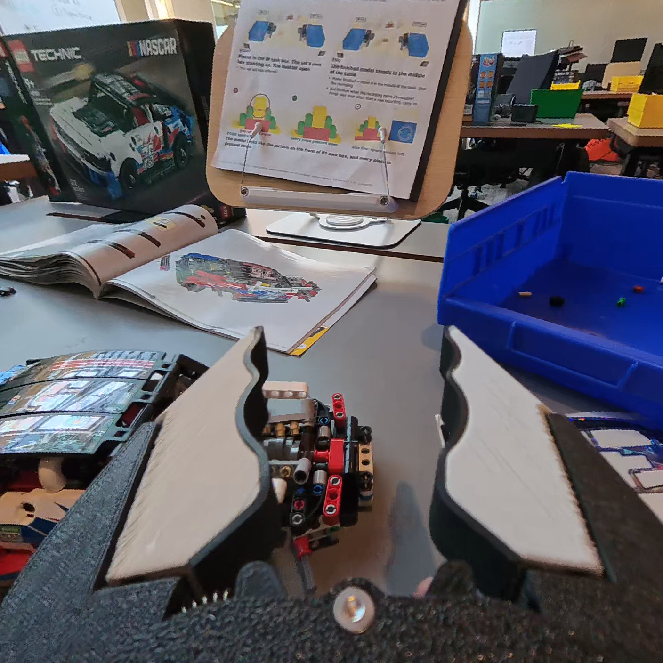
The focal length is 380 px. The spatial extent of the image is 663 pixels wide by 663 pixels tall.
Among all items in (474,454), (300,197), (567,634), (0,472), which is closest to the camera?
(567,634)

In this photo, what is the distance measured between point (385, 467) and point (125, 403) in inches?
5.69

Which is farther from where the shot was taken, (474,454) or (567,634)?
(474,454)

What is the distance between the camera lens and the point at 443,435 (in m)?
0.241

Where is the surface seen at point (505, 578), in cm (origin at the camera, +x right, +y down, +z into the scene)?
(3.0, 4.2, 5.8)

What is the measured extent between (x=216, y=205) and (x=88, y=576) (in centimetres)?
67.2

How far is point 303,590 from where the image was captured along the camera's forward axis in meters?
0.166

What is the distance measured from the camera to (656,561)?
5.5 cm

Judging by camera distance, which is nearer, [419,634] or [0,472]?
[419,634]

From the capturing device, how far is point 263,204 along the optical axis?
534 mm

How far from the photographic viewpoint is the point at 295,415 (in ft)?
0.691

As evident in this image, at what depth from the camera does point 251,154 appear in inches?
21.56

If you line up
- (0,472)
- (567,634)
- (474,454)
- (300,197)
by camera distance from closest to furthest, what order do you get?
(567,634)
(474,454)
(0,472)
(300,197)

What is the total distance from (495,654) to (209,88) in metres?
0.714

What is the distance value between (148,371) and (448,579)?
7.41 inches

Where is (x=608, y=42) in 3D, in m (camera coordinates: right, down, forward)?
(3.332, -3.409, 4.637)

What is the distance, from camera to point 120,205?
786 millimetres

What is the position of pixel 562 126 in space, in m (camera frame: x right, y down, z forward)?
(0.850, -0.736, 1.397)

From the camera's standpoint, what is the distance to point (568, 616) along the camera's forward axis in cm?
4.8

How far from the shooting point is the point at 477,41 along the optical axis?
5222 millimetres

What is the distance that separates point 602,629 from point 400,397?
230 millimetres

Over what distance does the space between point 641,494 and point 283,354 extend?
266mm

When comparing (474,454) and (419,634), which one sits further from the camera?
(474,454)
